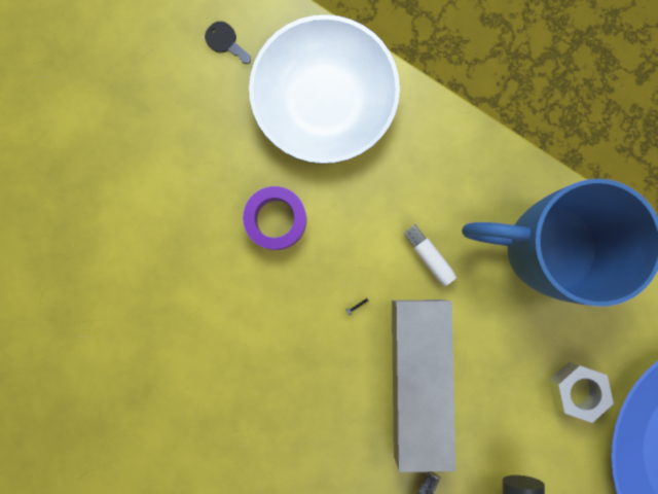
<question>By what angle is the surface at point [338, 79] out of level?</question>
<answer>0°</answer>
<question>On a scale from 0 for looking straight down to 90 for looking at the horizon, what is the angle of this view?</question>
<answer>3°</answer>
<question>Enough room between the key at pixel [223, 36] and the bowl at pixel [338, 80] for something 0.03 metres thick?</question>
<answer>no</answer>
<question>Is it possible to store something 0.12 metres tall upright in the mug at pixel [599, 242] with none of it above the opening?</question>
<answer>no</answer>
